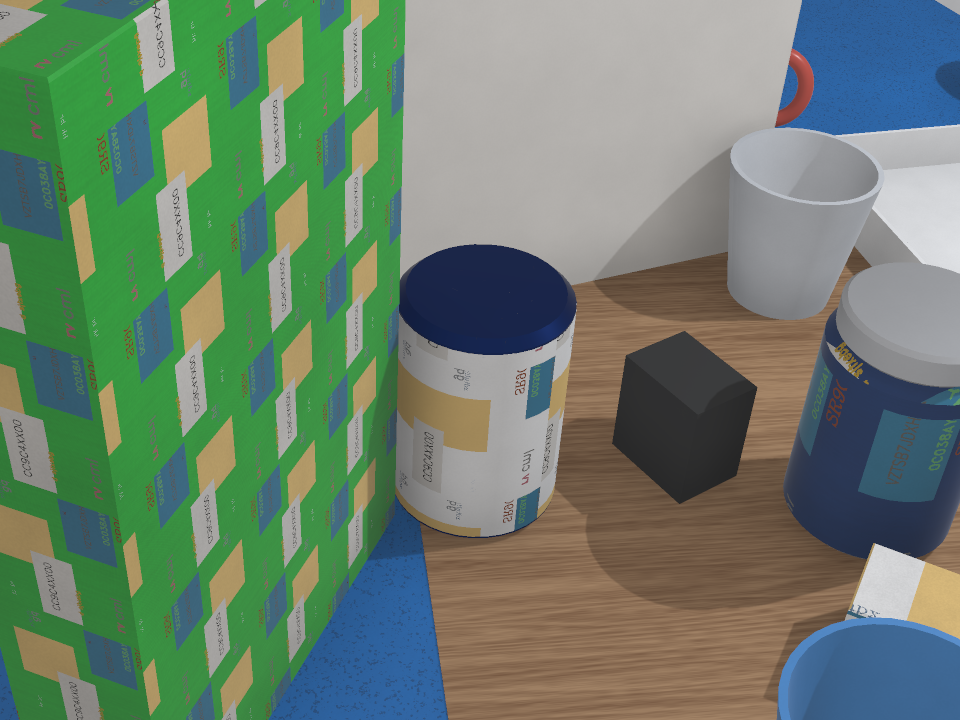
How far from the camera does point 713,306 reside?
729mm

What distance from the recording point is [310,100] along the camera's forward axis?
15.40 inches

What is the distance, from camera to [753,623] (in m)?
0.552

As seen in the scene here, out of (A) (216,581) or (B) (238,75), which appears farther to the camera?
(A) (216,581)

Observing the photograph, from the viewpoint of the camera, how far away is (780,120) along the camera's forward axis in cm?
85.6

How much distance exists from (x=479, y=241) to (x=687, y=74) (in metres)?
0.137

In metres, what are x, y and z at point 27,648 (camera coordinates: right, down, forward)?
(-0.137, 0.087, 0.402)

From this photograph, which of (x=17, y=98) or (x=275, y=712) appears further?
(x=275, y=712)

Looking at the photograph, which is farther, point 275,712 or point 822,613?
point 822,613

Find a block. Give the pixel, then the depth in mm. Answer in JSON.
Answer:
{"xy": [683, 415], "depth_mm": 581}

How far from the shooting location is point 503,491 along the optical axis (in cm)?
56.1

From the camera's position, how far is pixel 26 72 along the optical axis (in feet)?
0.890

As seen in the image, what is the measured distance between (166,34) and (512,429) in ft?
0.882

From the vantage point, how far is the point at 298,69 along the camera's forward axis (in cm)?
37.8

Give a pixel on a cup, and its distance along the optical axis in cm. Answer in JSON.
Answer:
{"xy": [790, 233], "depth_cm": 67.9}

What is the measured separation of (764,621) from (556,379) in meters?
0.134

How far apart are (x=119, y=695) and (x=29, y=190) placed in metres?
0.175

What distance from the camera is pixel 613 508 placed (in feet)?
1.971

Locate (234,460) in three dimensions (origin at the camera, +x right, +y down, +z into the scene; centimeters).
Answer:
(-7.5, 3.1, 40.8)
